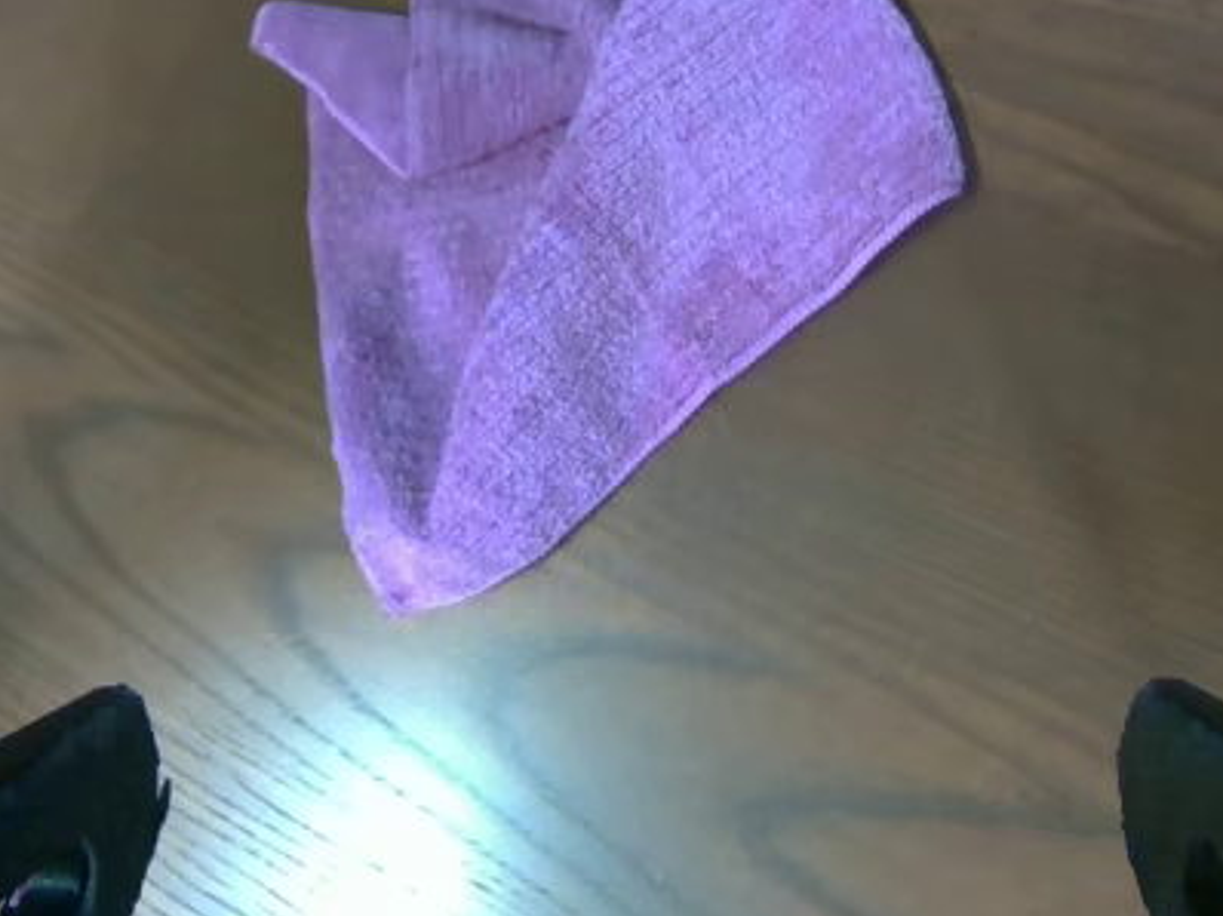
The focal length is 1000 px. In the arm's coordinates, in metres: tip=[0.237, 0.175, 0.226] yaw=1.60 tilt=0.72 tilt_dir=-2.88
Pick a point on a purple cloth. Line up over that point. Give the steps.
Purple cloth: at (637, 139)
Spot straight below the gripper: (771, 697)
Offset right in the picture ≈ -0.041 m
Offset up in the picture ≈ 0.191 m
Picture right, in the arm's axes = (cos(yaw), sin(yaw)) = (cos(1.60), sin(1.60)) = (-0.029, 1.000)
Picture up, in the arm's axes = (-sin(yaw), cos(yaw)) = (-1.000, -0.029)
Move = offset right × picture right + offset up × picture up = -0.041 × (-0.029, 1.000) + 0.191 × (-1.000, -0.029) = (-0.190, -0.047) m
Goal = tip + move = (0.237, 0.175) + (-0.190, -0.047) = (0.047, 0.128) m
Distance to move = √((-0.190)² + (-0.047)²) = 0.196 m
Already lined up (within 0.02 m)? 0.196 ≥ 0.02, so no
